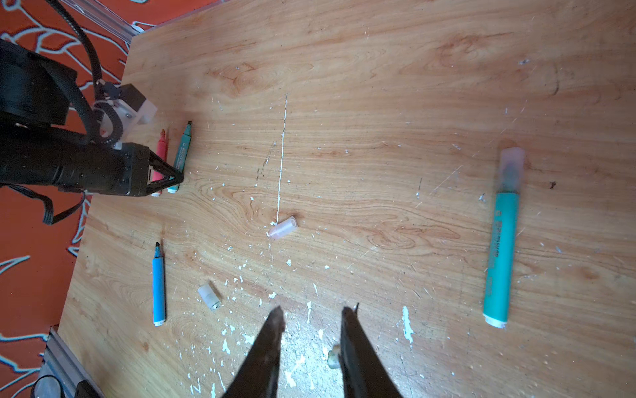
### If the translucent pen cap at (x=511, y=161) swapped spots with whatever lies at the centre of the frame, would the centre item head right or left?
Right.

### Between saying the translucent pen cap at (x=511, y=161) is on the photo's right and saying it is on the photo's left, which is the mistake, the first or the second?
The second.

